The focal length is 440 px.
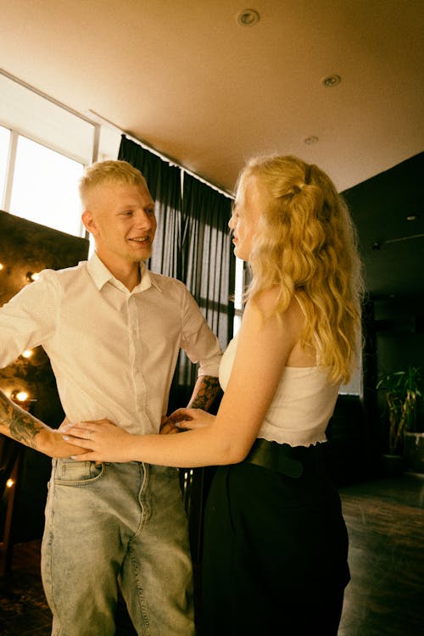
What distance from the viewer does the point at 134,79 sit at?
3.37 m

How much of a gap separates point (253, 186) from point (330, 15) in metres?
2.55

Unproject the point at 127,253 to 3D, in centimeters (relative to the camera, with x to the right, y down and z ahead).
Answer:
(-27, -20, 139)

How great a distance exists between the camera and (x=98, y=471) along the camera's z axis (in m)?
1.12

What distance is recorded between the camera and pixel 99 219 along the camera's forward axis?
4.61ft

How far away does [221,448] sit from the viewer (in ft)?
3.09

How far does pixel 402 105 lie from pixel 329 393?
407 centimetres

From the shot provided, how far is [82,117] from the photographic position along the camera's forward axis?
387 centimetres

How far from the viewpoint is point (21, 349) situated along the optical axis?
3.73 ft

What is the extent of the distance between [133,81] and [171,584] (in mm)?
3407

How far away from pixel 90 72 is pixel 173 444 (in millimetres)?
3223

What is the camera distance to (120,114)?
3812 mm

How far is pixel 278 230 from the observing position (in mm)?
1021

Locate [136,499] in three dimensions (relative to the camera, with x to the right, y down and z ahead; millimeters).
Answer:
(-199, 479, 1164)

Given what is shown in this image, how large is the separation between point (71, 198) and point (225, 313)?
210 cm

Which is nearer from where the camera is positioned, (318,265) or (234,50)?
(318,265)

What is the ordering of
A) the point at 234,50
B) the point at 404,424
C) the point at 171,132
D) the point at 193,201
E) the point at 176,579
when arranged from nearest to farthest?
1. the point at 176,579
2. the point at 234,50
3. the point at 171,132
4. the point at 193,201
5. the point at 404,424

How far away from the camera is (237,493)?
99 cm

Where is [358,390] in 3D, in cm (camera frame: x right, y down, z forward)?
(282, 140, 847)

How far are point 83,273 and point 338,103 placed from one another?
349 cm

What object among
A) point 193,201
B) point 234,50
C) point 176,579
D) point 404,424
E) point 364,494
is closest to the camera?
point 176,579

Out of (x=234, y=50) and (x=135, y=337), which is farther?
(x=234, y=50)

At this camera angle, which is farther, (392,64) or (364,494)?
(364,494)
